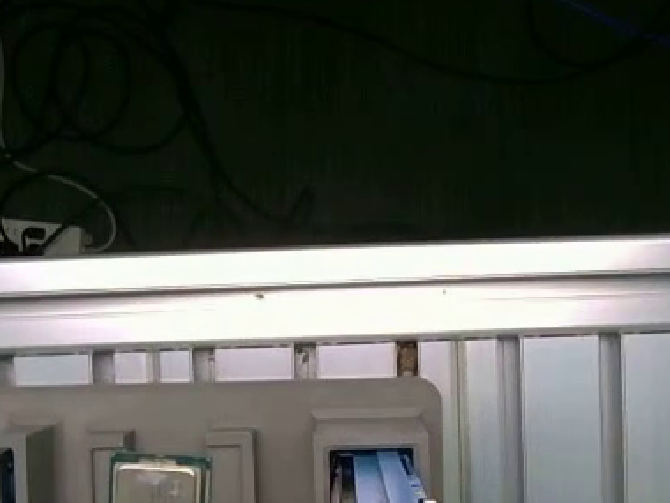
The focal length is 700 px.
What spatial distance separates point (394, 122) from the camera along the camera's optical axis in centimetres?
111.4

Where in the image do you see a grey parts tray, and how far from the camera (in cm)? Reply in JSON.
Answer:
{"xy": [145, 410], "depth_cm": 26.2}

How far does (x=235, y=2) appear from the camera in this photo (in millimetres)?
1137

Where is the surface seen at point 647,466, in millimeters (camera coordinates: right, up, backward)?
(123, -84, -262)

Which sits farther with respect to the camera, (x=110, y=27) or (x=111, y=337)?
(x=110, y=27)

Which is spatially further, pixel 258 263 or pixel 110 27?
pixel 110 27

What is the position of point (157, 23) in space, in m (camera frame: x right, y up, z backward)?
(-0.278, 0.355, -1.141)

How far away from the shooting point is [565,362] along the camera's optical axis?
0.875 feet

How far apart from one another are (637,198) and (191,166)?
0.705m

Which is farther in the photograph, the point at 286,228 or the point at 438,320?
the point at 286,228

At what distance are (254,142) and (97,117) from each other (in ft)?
0.827

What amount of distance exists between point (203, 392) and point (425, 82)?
3.055ft

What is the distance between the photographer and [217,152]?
1.120 m

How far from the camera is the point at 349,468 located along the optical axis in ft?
0.727

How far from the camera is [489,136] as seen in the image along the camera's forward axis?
1109 millimetres

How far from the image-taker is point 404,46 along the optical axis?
1.122 metres

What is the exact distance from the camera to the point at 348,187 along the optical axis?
3.634 ft

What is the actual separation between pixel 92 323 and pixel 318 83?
89.9 centimetres
